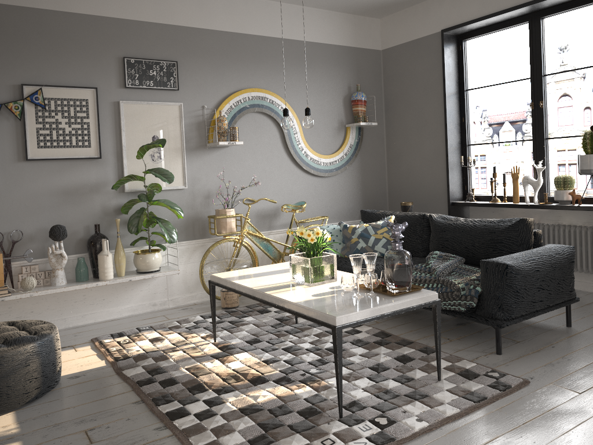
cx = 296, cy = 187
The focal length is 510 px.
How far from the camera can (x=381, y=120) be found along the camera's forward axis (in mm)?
6241

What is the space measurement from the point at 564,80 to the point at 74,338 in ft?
126

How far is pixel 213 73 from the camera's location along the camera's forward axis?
5.00m

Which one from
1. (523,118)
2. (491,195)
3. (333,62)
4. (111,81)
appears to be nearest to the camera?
(111,81)

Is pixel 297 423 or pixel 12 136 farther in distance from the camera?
pixel 12 136

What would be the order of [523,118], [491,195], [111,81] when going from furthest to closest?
1. [523,118]
2. [491,195]
3. [111,81]

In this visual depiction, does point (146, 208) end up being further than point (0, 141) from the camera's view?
Yes

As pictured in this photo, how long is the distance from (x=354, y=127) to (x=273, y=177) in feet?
4.03

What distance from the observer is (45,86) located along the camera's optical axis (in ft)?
13.6

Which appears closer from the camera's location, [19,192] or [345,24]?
[19,192]

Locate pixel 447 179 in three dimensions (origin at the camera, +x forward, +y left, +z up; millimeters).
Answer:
(5465, -1615, 81)

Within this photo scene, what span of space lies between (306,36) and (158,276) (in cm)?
300

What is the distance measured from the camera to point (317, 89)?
5701mm

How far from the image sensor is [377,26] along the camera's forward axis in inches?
244

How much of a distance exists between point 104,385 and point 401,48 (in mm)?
4683

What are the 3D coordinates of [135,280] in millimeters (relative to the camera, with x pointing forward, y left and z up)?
(4587, 1439, -834)

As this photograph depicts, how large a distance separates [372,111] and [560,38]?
35222 mm

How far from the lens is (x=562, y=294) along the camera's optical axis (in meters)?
3.46

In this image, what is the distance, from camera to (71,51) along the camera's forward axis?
14.1 feet

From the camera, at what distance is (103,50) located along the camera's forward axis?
4.43 metres

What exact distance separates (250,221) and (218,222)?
0.49 m

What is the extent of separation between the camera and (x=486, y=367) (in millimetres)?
2966

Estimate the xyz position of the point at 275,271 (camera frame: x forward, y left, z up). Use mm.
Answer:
(3603, 149, -590)
